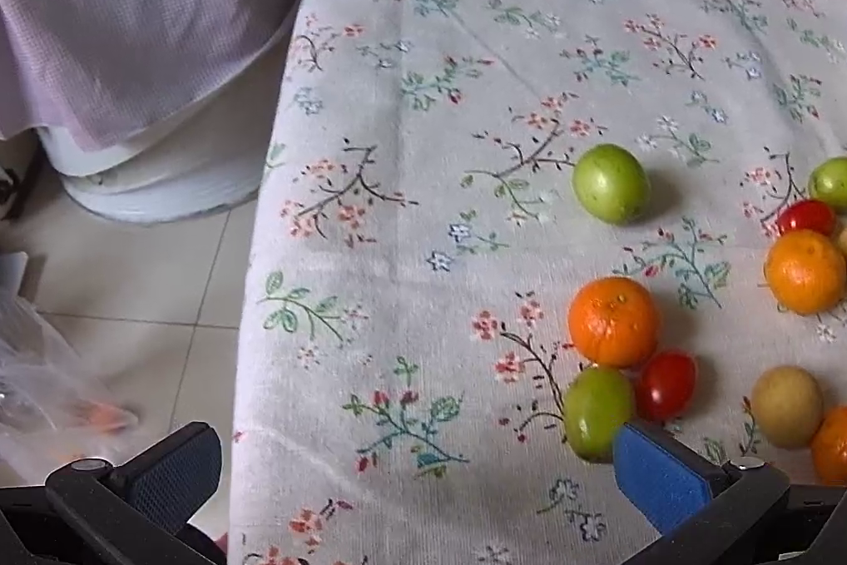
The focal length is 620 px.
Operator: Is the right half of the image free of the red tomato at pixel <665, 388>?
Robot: no
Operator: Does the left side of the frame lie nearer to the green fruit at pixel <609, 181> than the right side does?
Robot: no
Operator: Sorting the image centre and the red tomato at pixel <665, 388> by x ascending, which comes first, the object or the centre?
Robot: the centre
